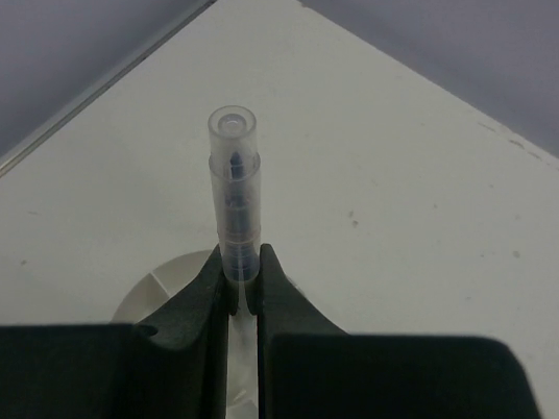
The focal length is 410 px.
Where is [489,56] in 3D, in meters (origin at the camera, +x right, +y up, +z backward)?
(0.257, 0.187, -0.503)

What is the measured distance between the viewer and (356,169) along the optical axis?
1.493ft

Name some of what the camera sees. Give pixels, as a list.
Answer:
- clear thin pen (235, 189)

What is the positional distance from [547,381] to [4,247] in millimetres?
517

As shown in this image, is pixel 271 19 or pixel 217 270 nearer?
pixel 217 270

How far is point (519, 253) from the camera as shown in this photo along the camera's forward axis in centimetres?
44.3

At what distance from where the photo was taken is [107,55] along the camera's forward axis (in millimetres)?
482

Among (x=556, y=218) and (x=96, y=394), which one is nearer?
(x=96, y=394)

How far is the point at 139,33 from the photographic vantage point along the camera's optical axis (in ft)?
1.664

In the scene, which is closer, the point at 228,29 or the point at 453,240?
the point at 453,240

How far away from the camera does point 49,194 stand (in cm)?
38.4

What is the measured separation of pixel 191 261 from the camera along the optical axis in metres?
0.285

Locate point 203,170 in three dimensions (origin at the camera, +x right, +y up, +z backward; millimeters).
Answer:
(-79, 41, -423)

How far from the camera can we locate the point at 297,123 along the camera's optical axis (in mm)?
470

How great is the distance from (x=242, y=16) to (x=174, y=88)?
15.2 centimetres

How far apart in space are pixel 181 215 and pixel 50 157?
0.148 metres

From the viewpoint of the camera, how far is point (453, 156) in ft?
1.595

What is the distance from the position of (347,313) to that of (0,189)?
0.352 m
